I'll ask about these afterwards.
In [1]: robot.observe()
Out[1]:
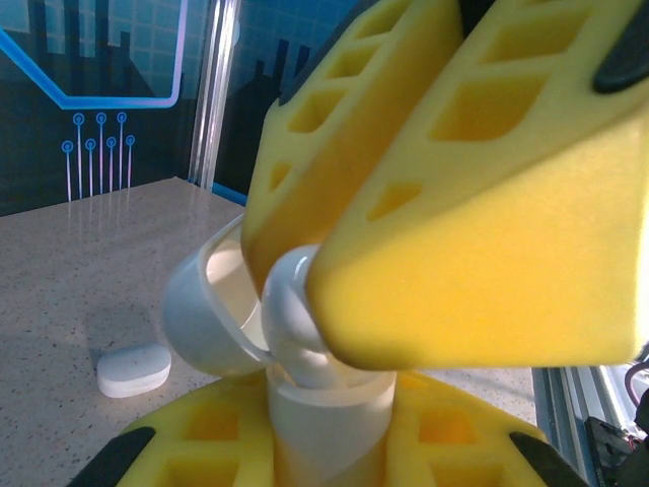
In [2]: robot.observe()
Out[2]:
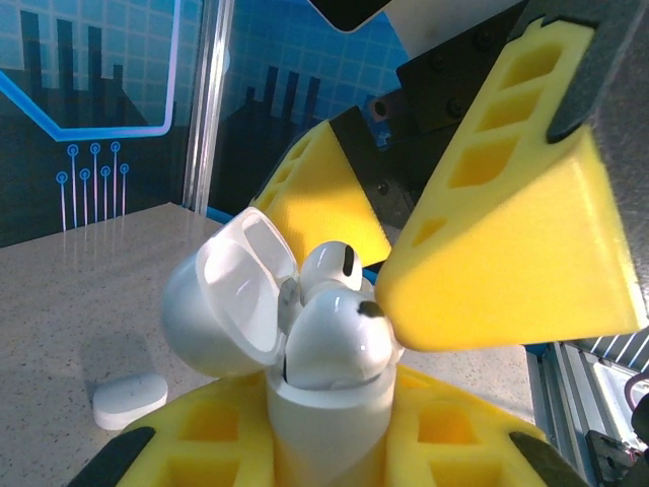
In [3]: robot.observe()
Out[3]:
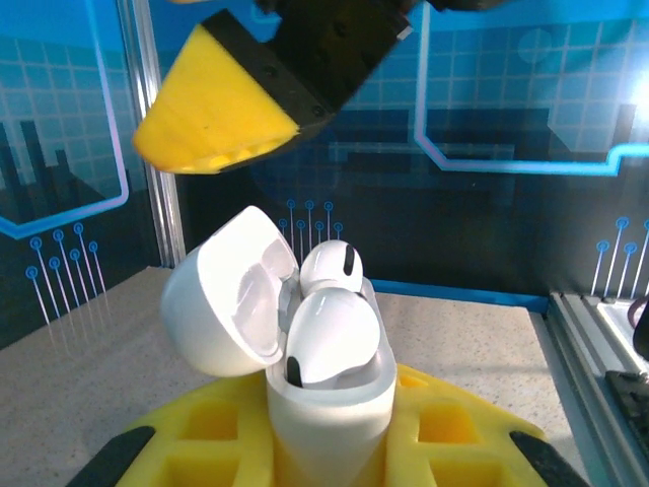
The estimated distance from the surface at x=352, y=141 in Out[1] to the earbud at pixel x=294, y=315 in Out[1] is 1 inch.
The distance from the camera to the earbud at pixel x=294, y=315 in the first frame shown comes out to 2 inches.
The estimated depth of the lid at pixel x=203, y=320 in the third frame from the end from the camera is 2 inches.
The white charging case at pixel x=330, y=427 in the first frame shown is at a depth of 2 inches.
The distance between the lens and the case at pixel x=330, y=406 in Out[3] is 2 inches.
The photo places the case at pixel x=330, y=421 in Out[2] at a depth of 2 inches.
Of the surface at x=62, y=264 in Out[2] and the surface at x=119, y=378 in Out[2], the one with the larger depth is the surface at x=62, y=264 in Out[2].
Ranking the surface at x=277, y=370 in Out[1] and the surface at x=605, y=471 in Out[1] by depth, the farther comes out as the surface at x=605, y=471 in Out[1].
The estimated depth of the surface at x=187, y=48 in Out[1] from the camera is 27 inches.
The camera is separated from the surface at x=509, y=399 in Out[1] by 18 inches.
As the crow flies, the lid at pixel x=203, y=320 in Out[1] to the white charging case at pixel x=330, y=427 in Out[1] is 1 inch.
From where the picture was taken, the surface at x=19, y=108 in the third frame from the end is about 19 inches away.
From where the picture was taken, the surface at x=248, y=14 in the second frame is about 28 inches away.
